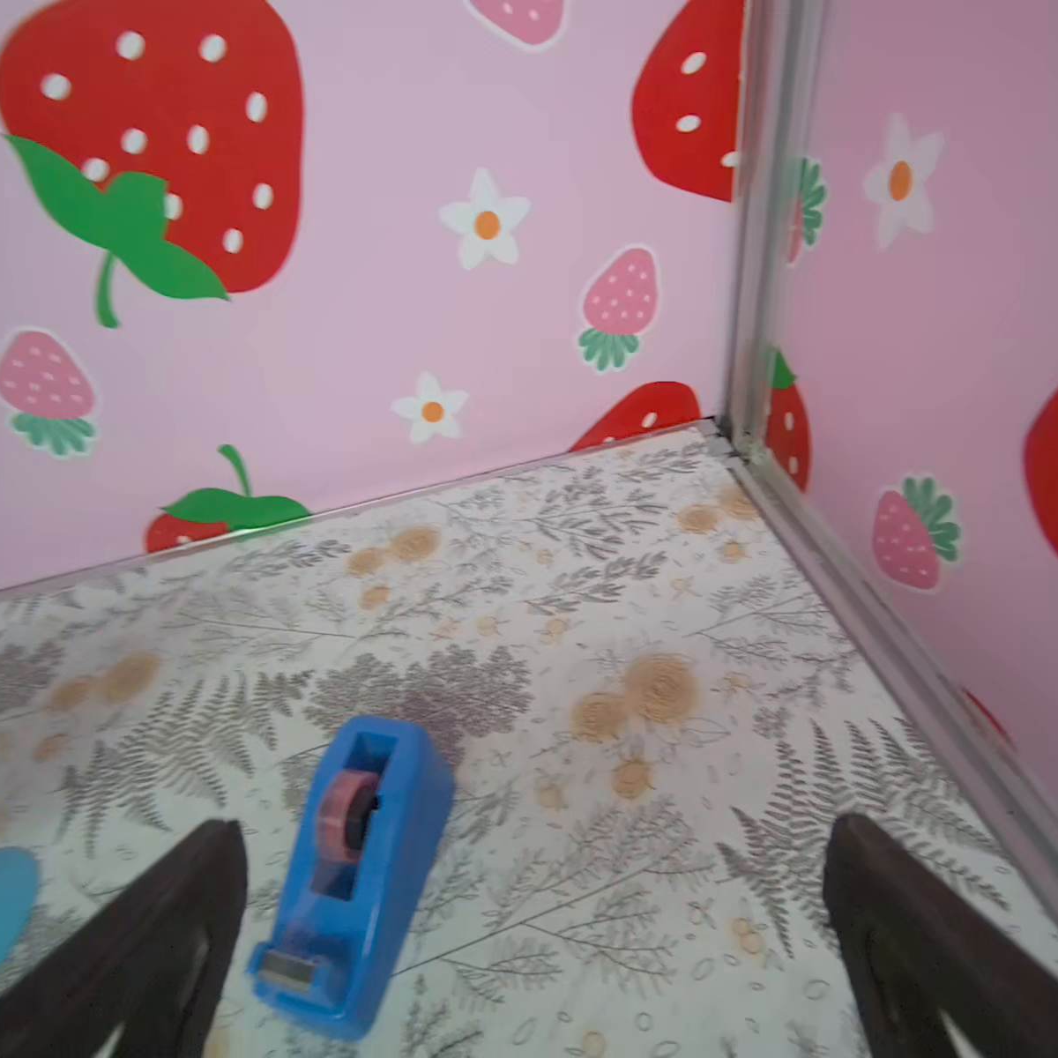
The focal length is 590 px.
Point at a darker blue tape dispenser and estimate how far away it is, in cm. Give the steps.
Location: (378, 802)
Edges: (294, 853), (419, 897)
Apparent size = √((419 - 294)² + (897 - 853)²) = 133 px
Physical size ≈ 6.2 cm
Distance = focal length × physical size / apparent size = 590 × 6.2 / 133 = 27.5 cm
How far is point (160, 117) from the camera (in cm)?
36.4
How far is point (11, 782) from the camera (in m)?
0.373
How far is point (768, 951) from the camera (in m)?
0.260
